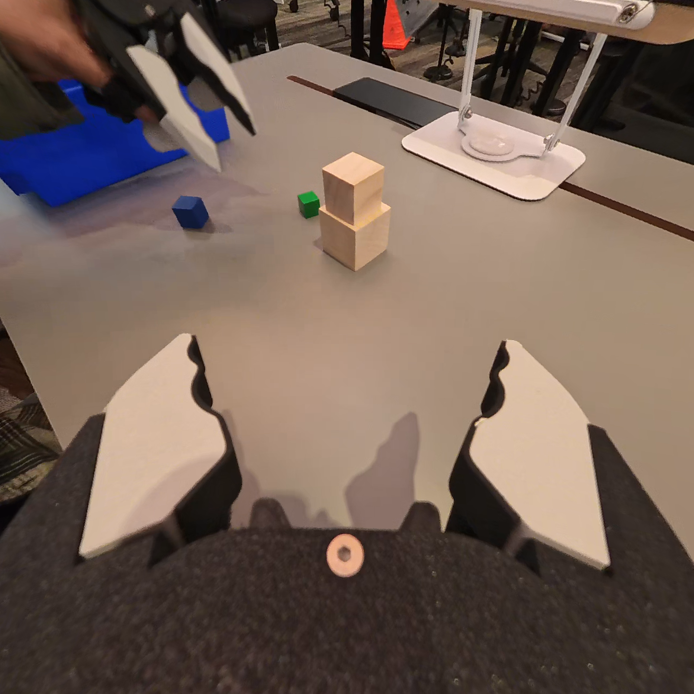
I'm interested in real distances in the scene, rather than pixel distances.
How far is the point at (337, 321) away from the point at (593, 305)?
=> 24.6 cm
How far is the grey table near (378, 359) away from the blue bin near (108, 152)?
=> 43.8 cm
How far is the smaller wooden cube near (353, 185) away from the larger wooden cube near (356, 237)?
=> 4.7 cm
How far is the point at (536, 262) away from the point at (197, 303)?
=> 35.4 cm
How far is the point at (508, 454) away from the point at (357, 395)?
=> 17.5 cm
